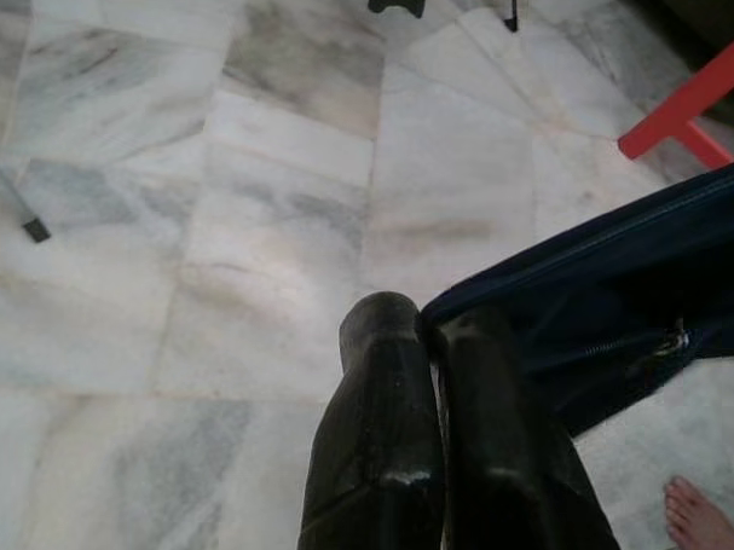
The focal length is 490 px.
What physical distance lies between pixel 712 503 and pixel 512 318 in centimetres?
89.9

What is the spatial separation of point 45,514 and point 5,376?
180mm

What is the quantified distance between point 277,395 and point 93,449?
0.766 feet

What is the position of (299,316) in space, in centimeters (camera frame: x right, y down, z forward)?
(-10.1, 6.2, 74.7)

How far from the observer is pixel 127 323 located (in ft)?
2.280

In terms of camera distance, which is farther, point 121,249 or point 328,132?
point 328,132

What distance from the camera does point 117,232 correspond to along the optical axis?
74.9 cm

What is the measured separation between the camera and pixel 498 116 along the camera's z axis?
1.002m

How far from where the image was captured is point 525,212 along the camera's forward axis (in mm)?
913

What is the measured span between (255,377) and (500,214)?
1.689ft

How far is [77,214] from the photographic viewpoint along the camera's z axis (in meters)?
0.751

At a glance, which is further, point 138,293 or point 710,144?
point 710,144

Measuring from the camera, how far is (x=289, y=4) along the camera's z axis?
1.026 m

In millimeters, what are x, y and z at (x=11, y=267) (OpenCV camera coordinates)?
(-494, -10, 696)

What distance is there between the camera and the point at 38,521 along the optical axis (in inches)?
23.14

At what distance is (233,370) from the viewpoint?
2.284ft

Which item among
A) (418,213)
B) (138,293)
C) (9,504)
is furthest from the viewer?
(418,213)

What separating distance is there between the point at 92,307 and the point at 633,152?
3.419 ft

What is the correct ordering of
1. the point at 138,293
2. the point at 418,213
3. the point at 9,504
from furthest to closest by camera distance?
1. the point at 418,213
2. the point at 138,293
3. the point at 9,504

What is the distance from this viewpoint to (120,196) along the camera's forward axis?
0.777 metres

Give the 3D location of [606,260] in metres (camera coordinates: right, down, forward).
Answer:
(0.045, -0.003, 0.091)

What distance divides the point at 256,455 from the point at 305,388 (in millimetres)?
108

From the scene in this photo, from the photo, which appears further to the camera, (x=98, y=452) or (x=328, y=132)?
(x=328, y=132)
